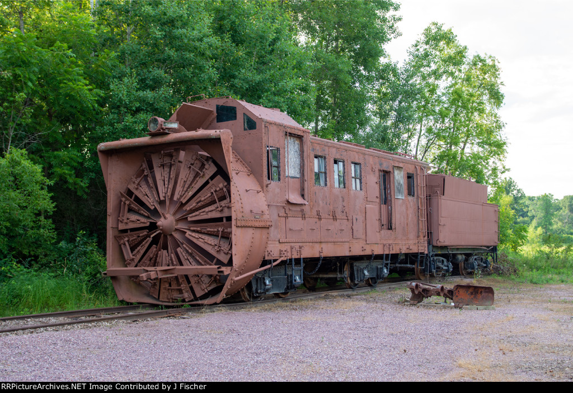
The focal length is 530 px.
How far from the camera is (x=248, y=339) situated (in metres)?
7.43

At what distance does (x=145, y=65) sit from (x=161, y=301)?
8295 millimetres

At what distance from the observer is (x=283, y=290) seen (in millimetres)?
11766

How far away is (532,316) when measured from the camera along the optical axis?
9.80 metres

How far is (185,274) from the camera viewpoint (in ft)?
33.1

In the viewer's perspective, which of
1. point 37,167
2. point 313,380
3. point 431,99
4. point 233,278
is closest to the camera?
point 313,380

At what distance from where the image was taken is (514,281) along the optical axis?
19016mm

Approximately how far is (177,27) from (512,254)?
71.1 feet

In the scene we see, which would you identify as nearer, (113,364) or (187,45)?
(113,364)

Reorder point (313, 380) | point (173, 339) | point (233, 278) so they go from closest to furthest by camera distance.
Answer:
1. point (313, 380)
2. point (173, 339)
3. point (233, 278)

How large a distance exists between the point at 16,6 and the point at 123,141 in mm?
8345

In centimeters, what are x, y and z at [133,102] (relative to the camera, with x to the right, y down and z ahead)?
(-429, -265, 1498)

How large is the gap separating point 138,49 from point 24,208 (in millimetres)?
6064

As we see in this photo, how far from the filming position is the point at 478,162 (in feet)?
115

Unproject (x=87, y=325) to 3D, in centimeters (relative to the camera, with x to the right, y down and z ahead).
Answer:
(-317, 206, 852)

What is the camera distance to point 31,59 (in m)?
13.4

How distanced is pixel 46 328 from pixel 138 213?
3.55m

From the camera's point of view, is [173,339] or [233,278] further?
[233,278]

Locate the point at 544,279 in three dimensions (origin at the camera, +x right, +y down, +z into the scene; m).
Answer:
(9.12, 2.95, 18.92)

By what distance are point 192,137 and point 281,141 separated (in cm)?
209

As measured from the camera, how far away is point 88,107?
1476cm

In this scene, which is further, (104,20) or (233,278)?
(104,20)

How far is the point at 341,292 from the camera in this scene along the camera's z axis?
13.9m
